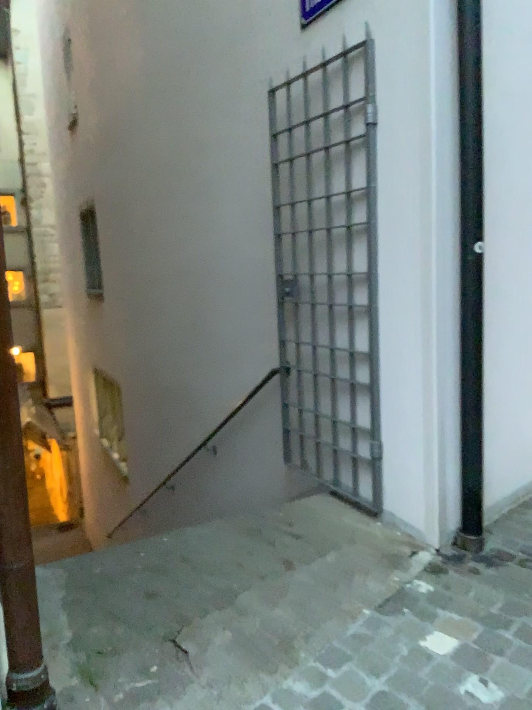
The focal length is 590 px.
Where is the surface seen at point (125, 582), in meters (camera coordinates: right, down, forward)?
(-0.55, 0.92, 2.33)

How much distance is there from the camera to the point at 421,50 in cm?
225

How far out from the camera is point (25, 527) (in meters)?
1.28

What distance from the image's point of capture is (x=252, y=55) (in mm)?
3686

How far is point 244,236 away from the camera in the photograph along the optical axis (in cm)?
406

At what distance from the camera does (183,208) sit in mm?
4934

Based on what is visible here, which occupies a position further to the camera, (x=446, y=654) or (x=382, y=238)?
(x=382, y=238)

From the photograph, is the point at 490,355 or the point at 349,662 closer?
the point at 349,662

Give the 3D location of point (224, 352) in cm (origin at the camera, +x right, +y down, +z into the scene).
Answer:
(-31, 4, 462)

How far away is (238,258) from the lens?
13.7 feet

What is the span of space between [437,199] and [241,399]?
2453 mm

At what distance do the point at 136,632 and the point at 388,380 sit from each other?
57.1 inches

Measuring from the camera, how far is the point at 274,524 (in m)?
2.81

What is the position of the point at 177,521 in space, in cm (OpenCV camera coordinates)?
(-67, 134, 458)

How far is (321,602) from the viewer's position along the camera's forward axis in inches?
84.6

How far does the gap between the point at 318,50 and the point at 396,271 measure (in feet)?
4.11

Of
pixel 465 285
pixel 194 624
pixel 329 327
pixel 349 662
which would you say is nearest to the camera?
pixel 349 662

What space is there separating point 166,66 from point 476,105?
3.44 meters

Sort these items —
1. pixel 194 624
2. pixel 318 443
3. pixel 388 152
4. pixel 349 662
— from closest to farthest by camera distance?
1. pixel 349 662
2. pixel 194 624
3. pixel 388 152
4. pixel 318 443

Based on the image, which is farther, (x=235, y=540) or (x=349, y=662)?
(x=235, y=540)

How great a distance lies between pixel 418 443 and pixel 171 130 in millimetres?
3561

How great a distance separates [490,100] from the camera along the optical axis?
2559 mm

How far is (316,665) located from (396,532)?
964mm
